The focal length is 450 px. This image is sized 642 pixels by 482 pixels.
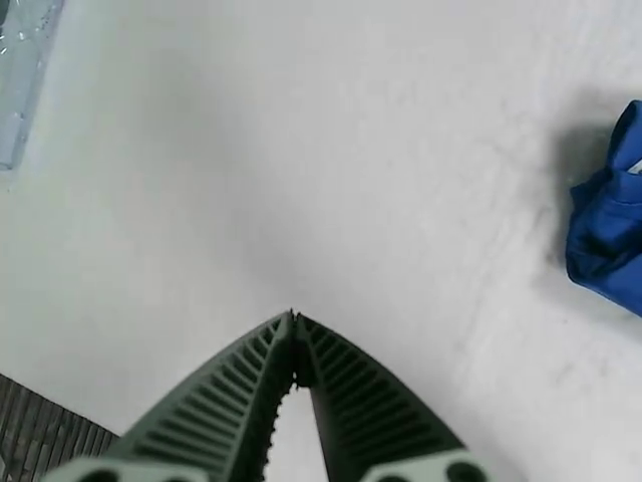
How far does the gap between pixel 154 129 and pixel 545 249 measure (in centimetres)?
26.4

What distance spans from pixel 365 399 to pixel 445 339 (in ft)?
0.626

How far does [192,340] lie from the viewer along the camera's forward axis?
314mm

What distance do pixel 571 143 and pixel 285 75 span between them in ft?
0.578

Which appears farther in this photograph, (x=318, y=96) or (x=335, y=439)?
(x=318, y=96)

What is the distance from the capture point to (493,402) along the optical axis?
0.268 meters

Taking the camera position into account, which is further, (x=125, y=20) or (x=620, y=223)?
(x=125, y=20)

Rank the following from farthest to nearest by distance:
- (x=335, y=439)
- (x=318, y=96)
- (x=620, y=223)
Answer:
(x=318, y=96) → (x=620, y=223) → (x=335, y=439)

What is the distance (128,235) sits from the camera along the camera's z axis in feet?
1.063

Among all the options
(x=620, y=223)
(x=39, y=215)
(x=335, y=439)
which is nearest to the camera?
(x=335, y=439)

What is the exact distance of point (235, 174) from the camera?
0.997ft

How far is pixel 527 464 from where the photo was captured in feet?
0.866

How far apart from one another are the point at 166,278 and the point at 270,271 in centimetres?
7.7

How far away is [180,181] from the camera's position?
0.314m

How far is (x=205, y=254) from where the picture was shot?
0.310m

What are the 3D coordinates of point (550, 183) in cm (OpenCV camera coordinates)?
(12.9, -3.3, 25.8)

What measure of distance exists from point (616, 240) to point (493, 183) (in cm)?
7.0

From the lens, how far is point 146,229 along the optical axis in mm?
320

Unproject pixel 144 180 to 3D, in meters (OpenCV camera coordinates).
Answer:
(-0.125, -0.044, 0.320)

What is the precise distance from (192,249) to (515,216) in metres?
0.208

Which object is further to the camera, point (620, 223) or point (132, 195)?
point (132, 195)

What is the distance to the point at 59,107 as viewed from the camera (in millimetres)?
336

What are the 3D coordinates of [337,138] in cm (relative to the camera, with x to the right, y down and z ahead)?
(0.9, -6.6, 28.7)
